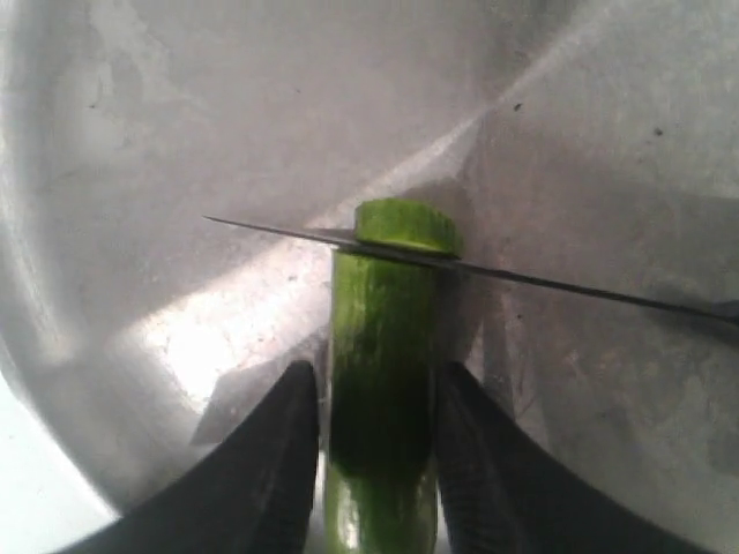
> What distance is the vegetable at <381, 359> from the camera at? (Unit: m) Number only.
0.109
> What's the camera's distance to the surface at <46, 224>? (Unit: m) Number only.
0.147
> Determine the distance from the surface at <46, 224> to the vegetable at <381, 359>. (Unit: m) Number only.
0.097
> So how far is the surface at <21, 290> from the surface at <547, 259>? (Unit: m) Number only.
0.133
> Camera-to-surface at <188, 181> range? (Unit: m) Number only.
0.145
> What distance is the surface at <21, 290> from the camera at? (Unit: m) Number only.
0.147
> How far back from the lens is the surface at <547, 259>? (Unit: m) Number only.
0.138
